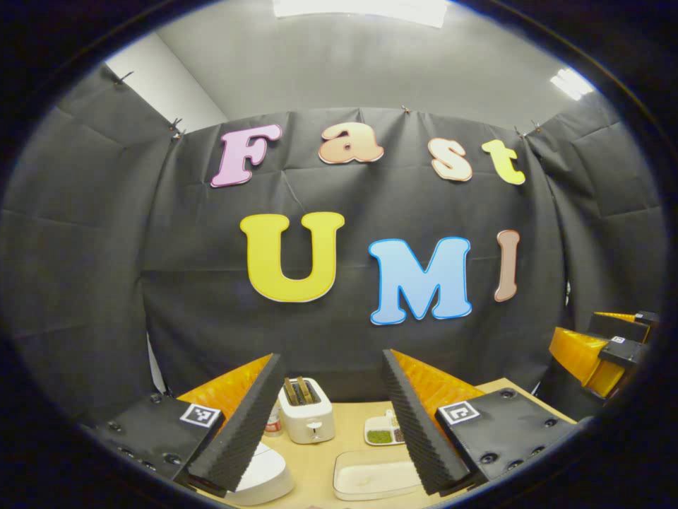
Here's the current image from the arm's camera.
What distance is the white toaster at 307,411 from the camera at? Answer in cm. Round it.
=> 41 cm
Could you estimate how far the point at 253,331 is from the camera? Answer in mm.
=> 638 mm
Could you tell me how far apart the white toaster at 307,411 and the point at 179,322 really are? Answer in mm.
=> 561 mm
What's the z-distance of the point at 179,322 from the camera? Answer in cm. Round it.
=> 62 cm
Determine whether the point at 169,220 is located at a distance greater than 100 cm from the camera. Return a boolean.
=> False
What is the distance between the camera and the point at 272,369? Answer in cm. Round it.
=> 12 cm
